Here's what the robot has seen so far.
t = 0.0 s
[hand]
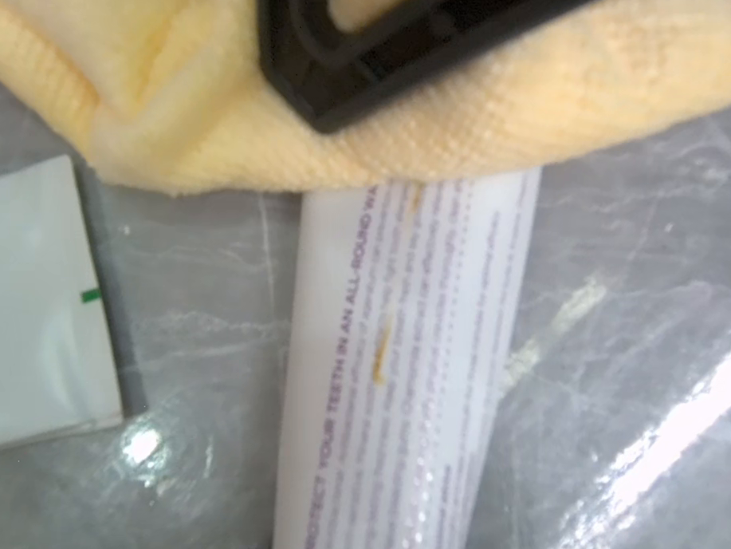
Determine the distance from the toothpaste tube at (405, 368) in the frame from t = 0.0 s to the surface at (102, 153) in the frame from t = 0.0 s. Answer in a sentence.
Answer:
It comes to 6.3 cm.
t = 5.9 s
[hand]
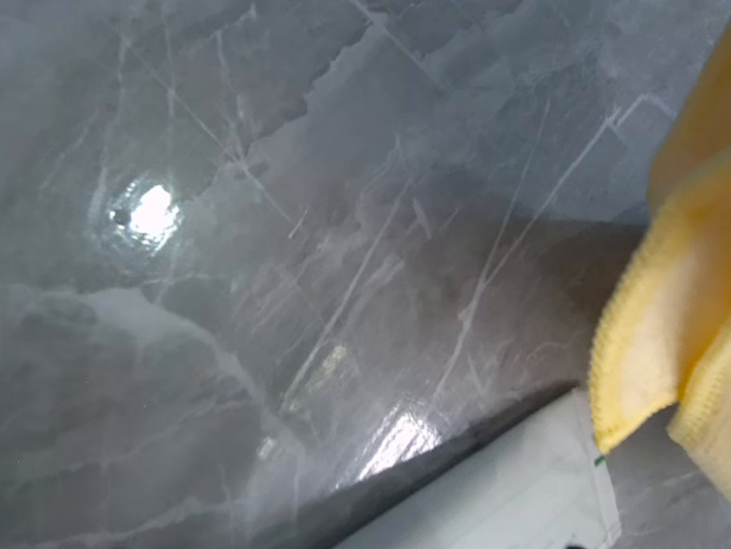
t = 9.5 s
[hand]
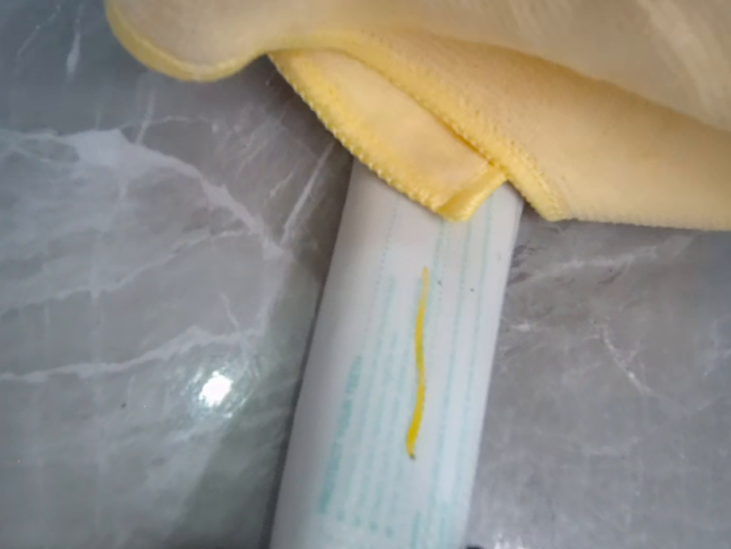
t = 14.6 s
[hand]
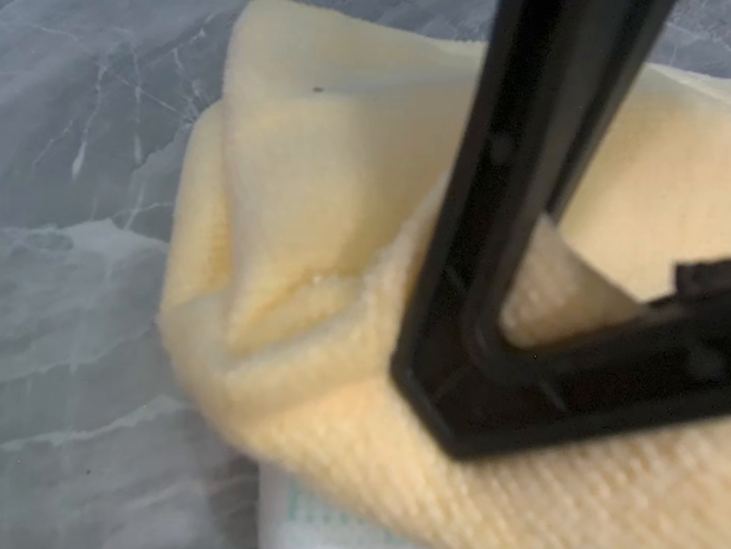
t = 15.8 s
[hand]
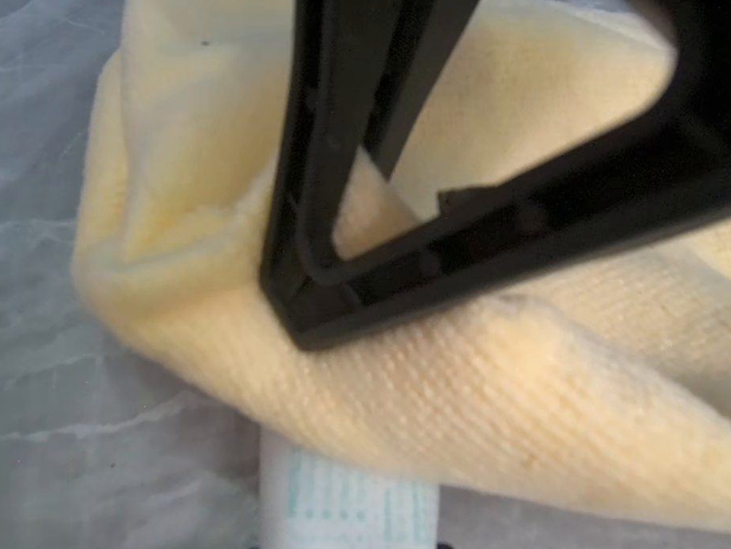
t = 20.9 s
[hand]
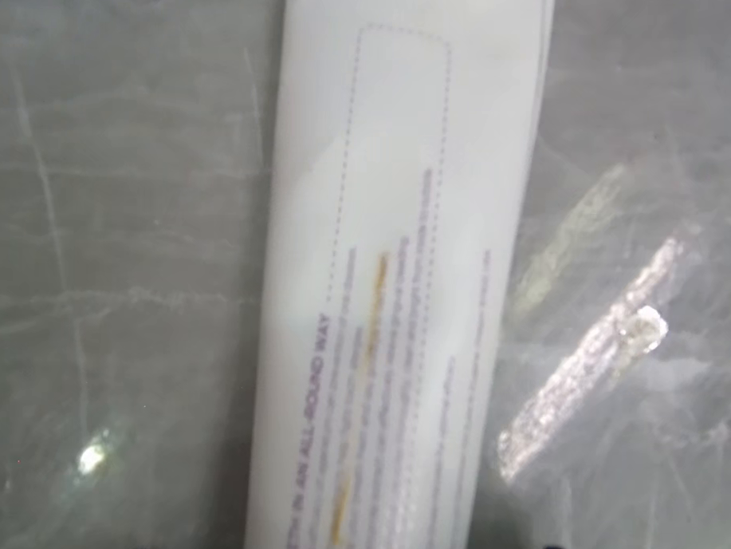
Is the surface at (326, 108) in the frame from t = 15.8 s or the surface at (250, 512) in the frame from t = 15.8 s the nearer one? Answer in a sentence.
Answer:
The surface at (326, 108) in the frame from t = 15.8 s is closest.
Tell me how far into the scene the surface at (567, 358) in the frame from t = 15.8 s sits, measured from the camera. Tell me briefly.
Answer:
Somewhere near 7.3 cm.
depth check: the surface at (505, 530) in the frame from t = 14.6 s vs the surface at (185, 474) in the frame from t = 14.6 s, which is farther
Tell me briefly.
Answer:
The surface at (185, 474) in the frame from t = 14.6 s.
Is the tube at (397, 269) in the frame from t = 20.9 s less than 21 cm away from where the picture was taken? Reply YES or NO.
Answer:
YES
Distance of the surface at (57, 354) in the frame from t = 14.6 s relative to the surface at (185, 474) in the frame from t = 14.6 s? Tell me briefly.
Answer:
4.0 cm
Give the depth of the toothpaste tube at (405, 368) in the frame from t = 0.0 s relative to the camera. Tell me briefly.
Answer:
7.8 cm, roughly.
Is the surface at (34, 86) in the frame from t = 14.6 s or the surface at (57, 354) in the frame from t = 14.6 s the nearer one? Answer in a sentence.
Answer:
The surface at (57, 354) in the frame from t = 14.6 s is nearer.
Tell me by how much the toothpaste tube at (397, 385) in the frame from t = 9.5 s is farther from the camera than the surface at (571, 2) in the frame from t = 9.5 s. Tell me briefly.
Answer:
by 2.0 cm
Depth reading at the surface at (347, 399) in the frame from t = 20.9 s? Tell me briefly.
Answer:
Roughly 8.7 cm.
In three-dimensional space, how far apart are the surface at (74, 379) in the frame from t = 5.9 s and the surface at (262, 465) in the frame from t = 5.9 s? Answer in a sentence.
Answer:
They're about 4.8 cm apart.
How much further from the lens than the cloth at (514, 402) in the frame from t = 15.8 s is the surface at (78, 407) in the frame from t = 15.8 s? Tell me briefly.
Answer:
by 3.9 cm
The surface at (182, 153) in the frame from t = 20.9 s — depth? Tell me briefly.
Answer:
Around 9.8 cm.
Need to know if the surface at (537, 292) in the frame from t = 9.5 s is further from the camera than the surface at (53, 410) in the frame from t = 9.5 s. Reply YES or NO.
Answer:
YES
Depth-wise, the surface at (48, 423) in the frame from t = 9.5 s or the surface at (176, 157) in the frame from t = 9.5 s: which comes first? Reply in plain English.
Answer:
Should be the surface at (48, 423) in the frame from t = 9.5 s.
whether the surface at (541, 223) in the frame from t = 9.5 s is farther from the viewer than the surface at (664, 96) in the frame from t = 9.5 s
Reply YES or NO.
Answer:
YES
